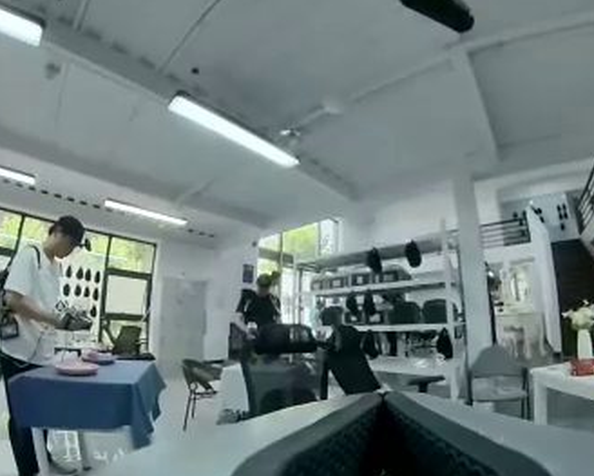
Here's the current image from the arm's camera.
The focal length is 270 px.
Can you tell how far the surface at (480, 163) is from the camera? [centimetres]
259.1 centimetres.
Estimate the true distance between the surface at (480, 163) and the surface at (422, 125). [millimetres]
907 millimetres.
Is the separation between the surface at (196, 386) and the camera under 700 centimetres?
Yes.
